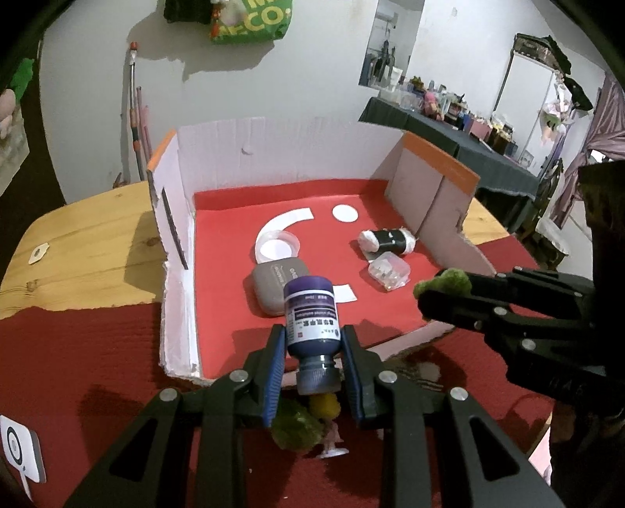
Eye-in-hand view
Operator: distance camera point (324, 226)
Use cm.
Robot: 27.1 cm
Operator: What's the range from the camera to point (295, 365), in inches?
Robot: 6.2 in
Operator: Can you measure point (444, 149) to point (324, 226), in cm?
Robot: 81.0 cm
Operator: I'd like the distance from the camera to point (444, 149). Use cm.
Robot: 74.5 cm
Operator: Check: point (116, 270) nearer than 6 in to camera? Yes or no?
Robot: No
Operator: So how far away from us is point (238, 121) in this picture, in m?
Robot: 0.200 m
